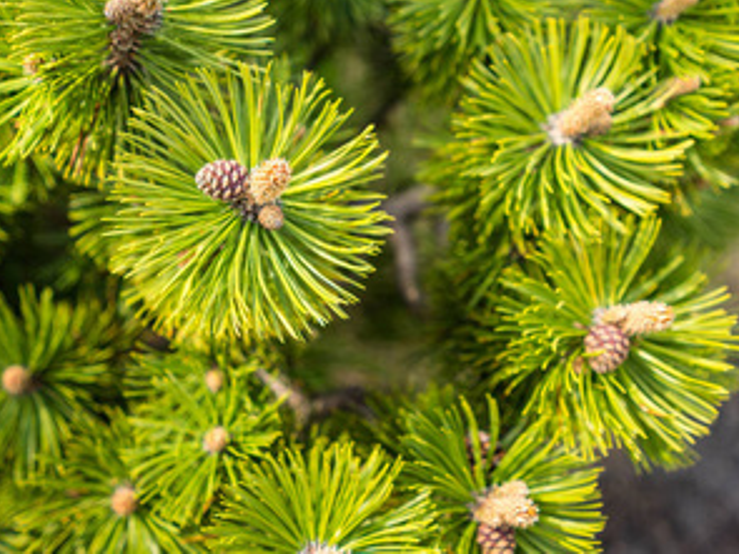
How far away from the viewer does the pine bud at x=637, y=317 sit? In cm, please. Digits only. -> 25.7
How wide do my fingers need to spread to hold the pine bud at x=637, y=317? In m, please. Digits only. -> 0.010
